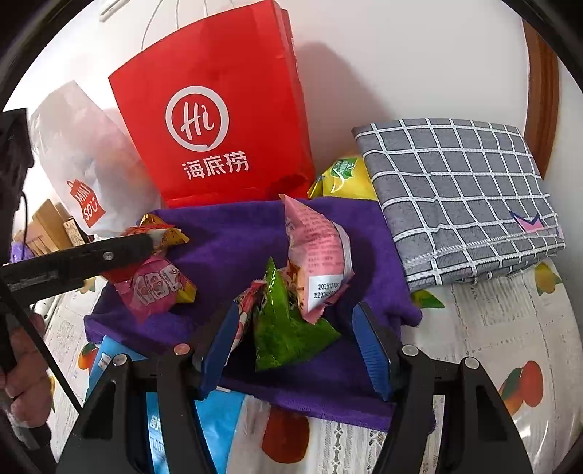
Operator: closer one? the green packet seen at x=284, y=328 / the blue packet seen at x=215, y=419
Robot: blue packet
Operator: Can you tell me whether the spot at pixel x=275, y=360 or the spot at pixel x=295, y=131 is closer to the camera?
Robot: spot at pixel x=275, y=360
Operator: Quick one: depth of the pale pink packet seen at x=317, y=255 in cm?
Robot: 15.9
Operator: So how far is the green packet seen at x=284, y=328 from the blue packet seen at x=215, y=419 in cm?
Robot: 7.8
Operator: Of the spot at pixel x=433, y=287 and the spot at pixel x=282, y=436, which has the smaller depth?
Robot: spot at pixel x=282, y=436
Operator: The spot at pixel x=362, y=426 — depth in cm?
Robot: 12.1
